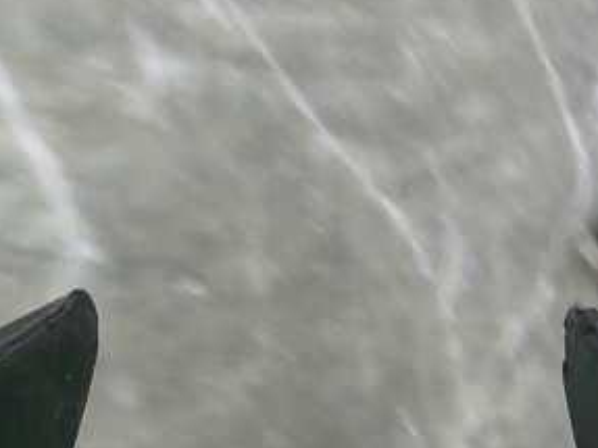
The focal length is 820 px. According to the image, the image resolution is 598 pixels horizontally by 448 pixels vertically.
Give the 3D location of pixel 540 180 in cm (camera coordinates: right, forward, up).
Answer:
(11.2, 37.1, 2.0)

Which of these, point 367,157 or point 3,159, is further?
point 367,157

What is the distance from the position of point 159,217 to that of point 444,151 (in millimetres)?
132

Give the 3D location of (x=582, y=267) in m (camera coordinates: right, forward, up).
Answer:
(0.127, 0.356, -0.020)

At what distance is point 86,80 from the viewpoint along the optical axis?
338 mm

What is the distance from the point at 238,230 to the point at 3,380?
212 millimetres

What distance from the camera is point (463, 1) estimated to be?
40.8 centimetres

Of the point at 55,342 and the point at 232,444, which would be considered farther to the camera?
the point at 232,444

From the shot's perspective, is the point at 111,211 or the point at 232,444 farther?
the point at 111,211

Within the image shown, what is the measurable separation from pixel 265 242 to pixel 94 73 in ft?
0.326

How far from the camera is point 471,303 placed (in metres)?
0.335

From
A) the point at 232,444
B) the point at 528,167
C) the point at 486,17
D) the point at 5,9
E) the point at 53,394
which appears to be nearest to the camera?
the point at 53,394

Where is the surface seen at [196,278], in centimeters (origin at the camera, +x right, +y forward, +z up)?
(-3.8, 31.2, -2.0)

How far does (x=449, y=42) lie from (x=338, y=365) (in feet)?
0.573

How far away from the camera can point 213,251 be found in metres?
0.318

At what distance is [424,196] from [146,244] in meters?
0.120

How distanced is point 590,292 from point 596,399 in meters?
0.240

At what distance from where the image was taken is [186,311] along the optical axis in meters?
0.306

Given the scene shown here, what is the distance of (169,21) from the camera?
360 millimetres

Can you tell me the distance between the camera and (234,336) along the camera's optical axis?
306 millimetres

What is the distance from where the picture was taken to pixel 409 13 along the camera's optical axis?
396 millimetres

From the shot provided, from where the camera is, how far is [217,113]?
346 mm

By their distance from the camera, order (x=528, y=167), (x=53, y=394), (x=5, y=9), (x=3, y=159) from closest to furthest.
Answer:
(x=53, y=394)
(x=3, y=159)
(x=5, y=9)
(x=528, y=167)
